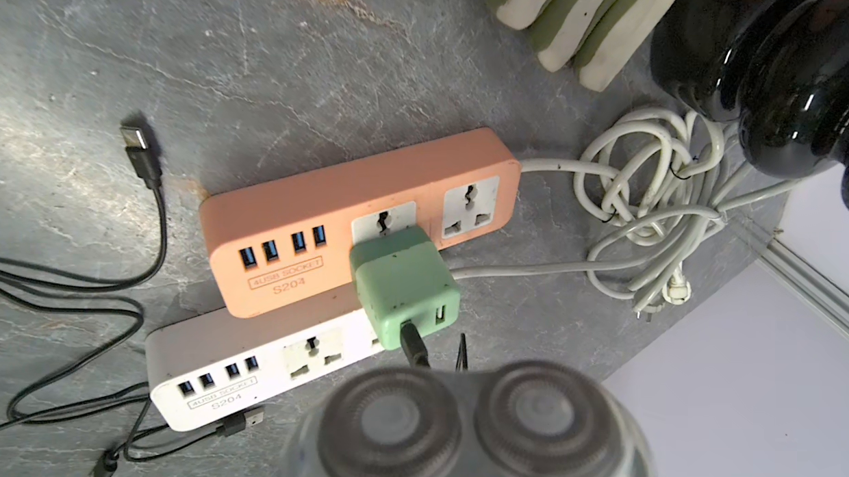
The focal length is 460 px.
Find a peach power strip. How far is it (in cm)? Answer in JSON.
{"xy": [284, 230], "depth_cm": 20.0}
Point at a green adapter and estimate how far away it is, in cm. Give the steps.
Position in the image: (407, 290)
Edge pixels: (384, 237), (426, 334)
Apparent size = √((426 − 384)² + (334 − 237)²) = 106 px
Physical size ≈ 4.9 cm
Distance from the camera = focal length × physical size / apparent size = 460 × 4.9 / 106 = 21.3 cm
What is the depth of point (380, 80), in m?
0.21
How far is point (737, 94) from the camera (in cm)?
25.6
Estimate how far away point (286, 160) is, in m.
0.21
